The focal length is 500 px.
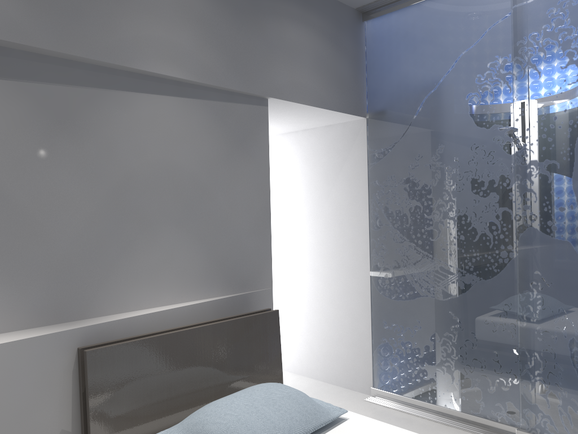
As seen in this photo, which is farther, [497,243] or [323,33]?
[323,33]

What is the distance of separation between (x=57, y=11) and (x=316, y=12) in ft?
5.54

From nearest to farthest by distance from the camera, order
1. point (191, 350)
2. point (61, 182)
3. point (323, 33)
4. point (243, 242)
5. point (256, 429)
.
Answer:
point (256, 429)
point (61, 182)
point (191, 350)
point (243, 242)
point (323, 33)

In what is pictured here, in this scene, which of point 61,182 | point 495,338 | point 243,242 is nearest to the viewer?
point 61,182

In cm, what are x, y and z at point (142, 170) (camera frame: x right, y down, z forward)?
(-68, -22, 234)

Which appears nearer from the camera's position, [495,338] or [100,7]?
[100,7]

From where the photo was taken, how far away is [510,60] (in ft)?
9.35

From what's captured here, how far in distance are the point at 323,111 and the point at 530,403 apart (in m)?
2.13

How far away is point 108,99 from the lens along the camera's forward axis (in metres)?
2.23

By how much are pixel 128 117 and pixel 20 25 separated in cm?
56

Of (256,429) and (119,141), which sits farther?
(119,141)

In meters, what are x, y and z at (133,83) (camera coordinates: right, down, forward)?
(-0.72, -0.62, 2.31)

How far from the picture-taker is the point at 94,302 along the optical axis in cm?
217

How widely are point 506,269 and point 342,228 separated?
1.24m

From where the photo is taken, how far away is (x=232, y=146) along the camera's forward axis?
2720 mm

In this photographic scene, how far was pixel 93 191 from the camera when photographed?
217 centimetres

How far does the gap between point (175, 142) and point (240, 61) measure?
0.62 meters

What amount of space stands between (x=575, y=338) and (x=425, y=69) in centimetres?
181

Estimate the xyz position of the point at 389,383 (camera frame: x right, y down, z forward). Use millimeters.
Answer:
(696, 1158, 3477)

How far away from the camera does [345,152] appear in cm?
373

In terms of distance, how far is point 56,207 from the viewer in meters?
2.06

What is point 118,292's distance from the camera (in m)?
2.25

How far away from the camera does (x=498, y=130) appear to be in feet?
9.54
